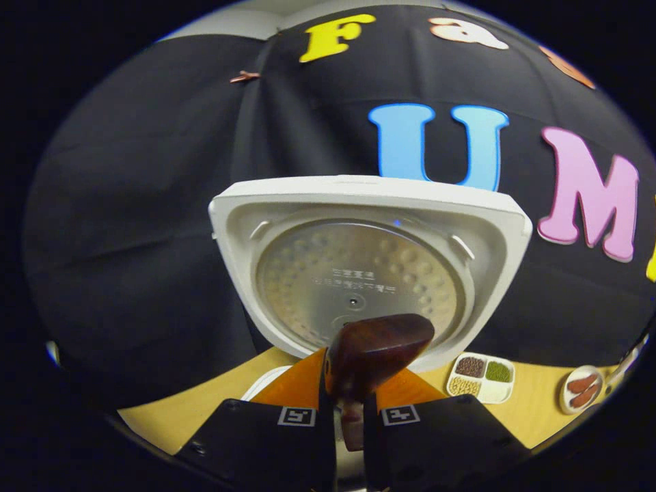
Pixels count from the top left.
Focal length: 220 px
**From this vantage point, how far off is the spot at pixel <359, 257>? No need to be exact. Tell me briefly.**
Somewhere near 158 mm.

**Is the spot at pixel <344, 183> more distant from the camera than 80 mm?**
yes

**What distance separates the spot at pixel <344, 183> from the spot at pixel <420, 261>? No need to be exact. Tell me briefly.**
Somewhere around 82 mm.

**Depth estimate for the spot at pixel <306, 117>, please. No need to be exact. Tell me briefly.**
About 555 mm from the camera.

